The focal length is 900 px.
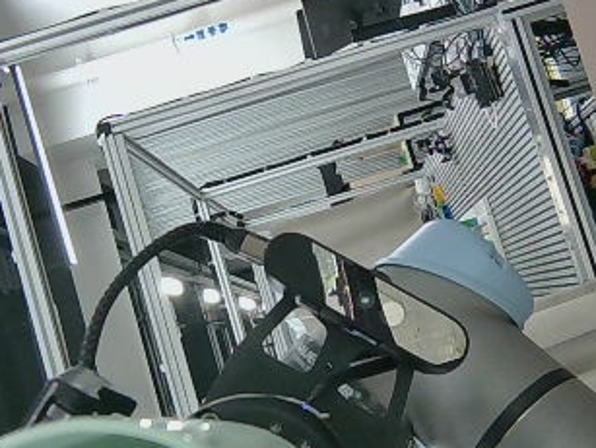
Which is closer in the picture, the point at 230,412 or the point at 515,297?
the point at 230,412

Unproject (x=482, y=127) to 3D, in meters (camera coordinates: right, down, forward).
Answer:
(0.531, -0.280, 2.562)

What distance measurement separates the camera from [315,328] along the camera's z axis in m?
0.36

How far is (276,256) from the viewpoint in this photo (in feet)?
1.19

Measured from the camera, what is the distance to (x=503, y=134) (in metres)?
2.31

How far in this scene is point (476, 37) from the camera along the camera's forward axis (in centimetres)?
224.4

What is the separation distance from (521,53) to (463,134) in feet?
2.95

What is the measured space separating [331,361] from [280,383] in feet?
0.07

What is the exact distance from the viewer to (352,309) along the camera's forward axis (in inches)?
13.95

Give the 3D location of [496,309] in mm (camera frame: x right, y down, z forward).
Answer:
(102, 44, 459)

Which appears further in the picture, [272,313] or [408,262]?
[408,262]

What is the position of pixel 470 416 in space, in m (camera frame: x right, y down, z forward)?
(0.081, 0.090, 0.416)

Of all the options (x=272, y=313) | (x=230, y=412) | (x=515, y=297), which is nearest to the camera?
(x=230, y=412)

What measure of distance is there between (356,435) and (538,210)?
6.321 ft

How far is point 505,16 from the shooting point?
2.03m

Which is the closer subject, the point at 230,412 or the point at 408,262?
the point at 230,412

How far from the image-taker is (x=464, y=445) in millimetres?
419

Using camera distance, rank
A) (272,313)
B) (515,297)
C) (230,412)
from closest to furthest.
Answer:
1. (230,412)
2. (272,313)
3. (515,297)

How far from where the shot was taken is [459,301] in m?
0.46

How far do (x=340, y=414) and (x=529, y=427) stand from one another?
98 millimetres

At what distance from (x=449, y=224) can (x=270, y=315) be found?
0.17 metres

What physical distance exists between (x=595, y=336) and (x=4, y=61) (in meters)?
1.28

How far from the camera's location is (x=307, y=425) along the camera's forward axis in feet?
1.09
